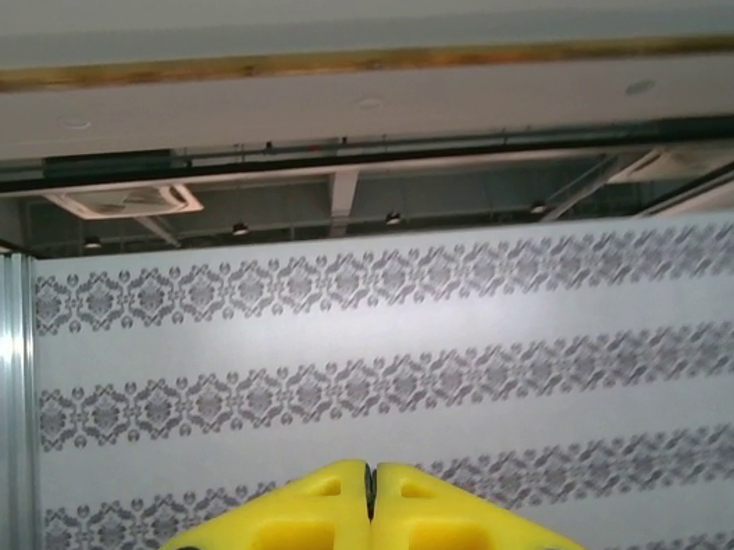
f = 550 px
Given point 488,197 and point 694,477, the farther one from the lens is point 488,197.
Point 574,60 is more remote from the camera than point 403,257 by 188 cm.
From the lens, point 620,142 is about 356 cm away.
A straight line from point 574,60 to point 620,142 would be 119 cm long.
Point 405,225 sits 459 cm from the camera.
